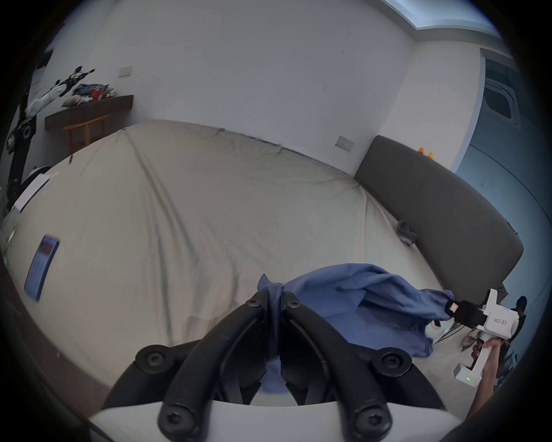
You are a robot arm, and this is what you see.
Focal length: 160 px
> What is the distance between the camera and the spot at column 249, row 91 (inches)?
approximately 39.1 inches
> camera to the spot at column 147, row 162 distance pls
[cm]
approximately 46.7 centimeters
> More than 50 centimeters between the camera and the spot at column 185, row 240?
no
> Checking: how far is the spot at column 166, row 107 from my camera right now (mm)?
approximately 955 millimeters
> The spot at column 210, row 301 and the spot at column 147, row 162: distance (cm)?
approximately 56.9 centimeters
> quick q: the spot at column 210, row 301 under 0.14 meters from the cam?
no
